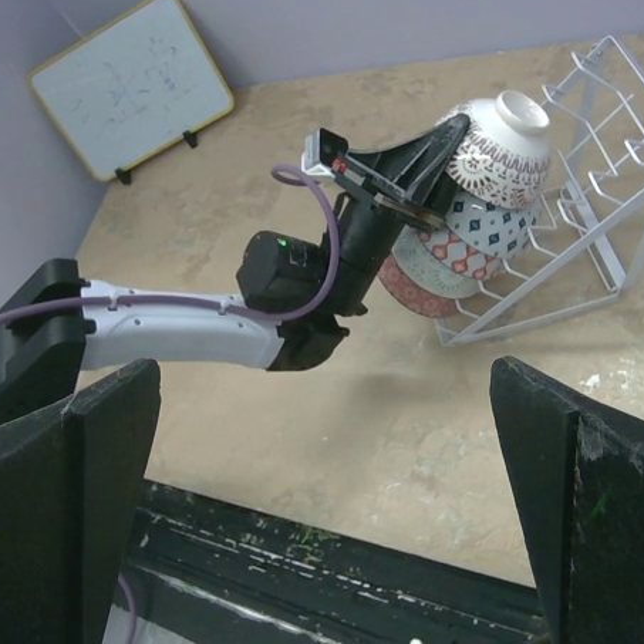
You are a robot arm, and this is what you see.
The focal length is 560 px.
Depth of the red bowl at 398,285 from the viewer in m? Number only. 0.585
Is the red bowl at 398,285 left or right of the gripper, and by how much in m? 0.075 right
